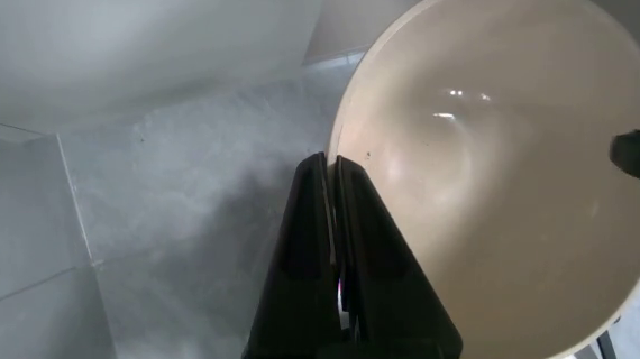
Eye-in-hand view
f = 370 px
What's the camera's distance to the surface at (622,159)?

14.7 cm.

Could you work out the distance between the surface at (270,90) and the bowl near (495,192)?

56.4 cm.

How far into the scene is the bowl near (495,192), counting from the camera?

17.7 cm.

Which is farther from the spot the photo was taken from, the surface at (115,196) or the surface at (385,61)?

The surface at (115,196).

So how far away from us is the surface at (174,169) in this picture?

66.1 cm.

